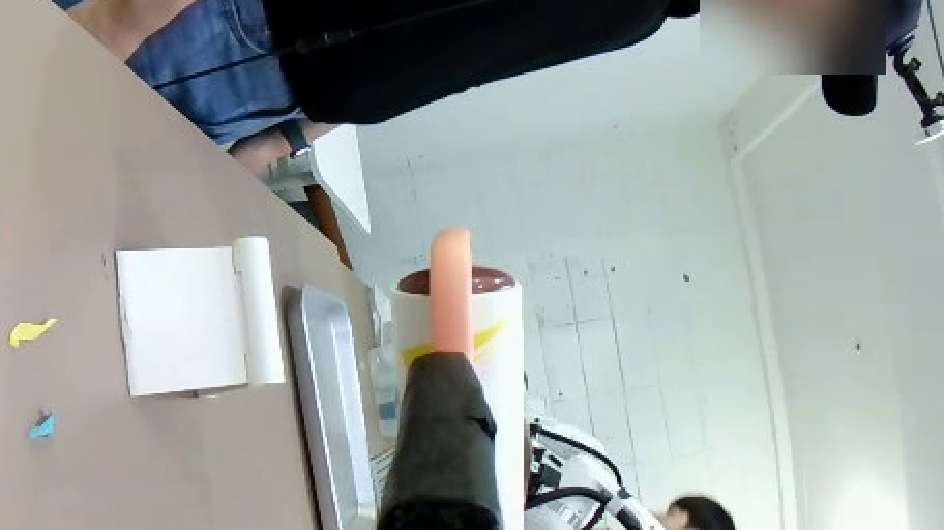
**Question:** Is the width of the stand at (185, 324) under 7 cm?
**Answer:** no

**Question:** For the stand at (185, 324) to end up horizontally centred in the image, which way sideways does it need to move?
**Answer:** right

